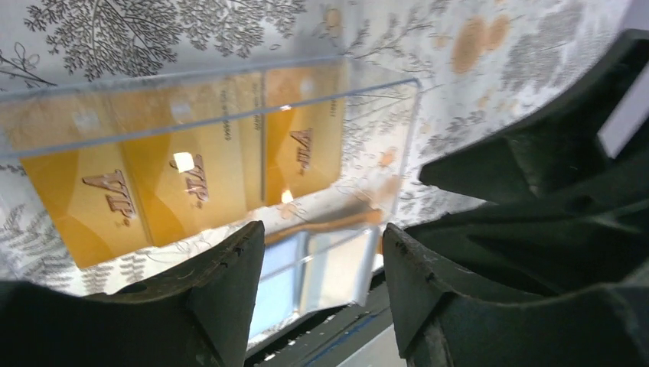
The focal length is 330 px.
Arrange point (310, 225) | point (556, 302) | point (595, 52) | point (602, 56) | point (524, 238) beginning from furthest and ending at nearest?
point (595, 52)
point (310, 225)
point (602, 56)
point (524, 238)
point (556, 302)

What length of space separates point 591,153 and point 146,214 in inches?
9.06

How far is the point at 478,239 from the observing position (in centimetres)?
14.6

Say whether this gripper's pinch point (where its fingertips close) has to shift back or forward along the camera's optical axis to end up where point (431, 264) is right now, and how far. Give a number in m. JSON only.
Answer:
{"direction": "back", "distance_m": 0.056}

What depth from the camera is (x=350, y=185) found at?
27.7cm

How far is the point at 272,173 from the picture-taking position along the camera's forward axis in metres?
0.206

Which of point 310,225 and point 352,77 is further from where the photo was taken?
point 310,225

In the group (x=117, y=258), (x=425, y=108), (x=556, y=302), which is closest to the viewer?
(x=556, y=302)

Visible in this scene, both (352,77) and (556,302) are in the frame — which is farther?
(352,77)

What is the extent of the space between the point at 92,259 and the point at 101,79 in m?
0.091

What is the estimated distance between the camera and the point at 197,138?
164mm

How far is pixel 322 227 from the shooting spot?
26.9 centimetres

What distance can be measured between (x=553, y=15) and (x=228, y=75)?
36.5 centimetres

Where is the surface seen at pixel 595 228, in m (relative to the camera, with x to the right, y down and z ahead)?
(0.098, 0.015, 0.118)

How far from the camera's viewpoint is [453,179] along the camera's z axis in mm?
204

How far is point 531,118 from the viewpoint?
173 millimetres

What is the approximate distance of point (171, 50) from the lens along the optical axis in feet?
0.494

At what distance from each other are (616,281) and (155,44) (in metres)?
0.207

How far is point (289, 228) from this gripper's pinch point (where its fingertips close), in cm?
11.2

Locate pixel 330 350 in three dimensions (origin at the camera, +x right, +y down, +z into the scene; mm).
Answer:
(5, 202, 405)

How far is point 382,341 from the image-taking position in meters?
0.505

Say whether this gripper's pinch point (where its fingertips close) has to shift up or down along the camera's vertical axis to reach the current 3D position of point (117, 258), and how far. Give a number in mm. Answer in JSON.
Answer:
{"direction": "down", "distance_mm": 22}

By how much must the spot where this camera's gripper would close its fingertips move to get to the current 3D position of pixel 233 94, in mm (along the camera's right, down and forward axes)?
(-45, -66, 17)

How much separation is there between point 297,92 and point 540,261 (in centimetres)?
14.7

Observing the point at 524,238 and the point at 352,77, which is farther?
the point at 352,77

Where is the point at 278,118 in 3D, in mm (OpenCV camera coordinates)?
(-27, -40, 189)

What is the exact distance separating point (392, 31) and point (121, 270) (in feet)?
0.748
